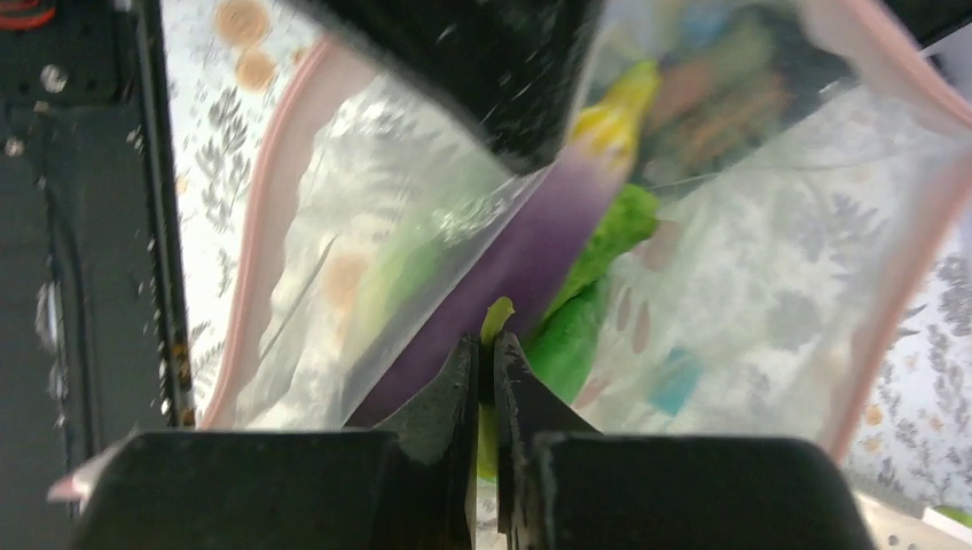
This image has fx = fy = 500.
I'd like the distance from the camera to the green vegetable seen at <562, 348>. Answer: roughly 16.2 cm
You're trying to reach the green vegetable seen at <562, 348>. Move left or right? Answer: right
